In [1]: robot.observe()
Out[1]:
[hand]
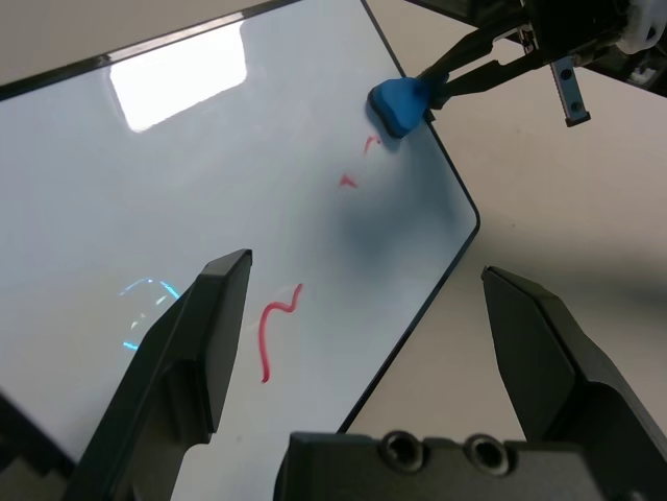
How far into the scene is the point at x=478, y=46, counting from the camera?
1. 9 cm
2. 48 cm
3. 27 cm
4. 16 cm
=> 3. 27 cm
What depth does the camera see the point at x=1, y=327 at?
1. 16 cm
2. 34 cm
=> 1. 16 cm
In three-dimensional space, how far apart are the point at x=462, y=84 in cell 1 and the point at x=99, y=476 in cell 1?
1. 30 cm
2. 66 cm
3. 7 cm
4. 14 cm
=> 1. 30 cm
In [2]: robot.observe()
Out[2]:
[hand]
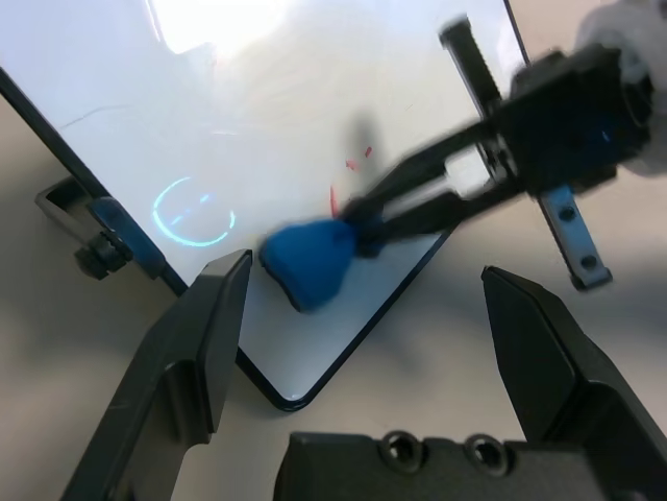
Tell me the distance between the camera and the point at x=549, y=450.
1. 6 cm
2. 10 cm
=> 1. 6 cm
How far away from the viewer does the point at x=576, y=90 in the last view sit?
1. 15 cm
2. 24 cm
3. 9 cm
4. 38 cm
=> 1. 15 cm
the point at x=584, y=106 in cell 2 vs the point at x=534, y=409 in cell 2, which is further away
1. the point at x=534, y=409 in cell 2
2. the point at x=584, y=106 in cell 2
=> 2. the point at x=584, y=106 in cell 2
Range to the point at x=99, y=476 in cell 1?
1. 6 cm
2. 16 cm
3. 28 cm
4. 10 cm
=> 1. 6 cm
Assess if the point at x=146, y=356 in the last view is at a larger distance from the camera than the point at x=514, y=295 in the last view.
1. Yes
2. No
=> 2. No
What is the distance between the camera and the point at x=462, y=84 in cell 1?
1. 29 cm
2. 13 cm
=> 1. 29 cm
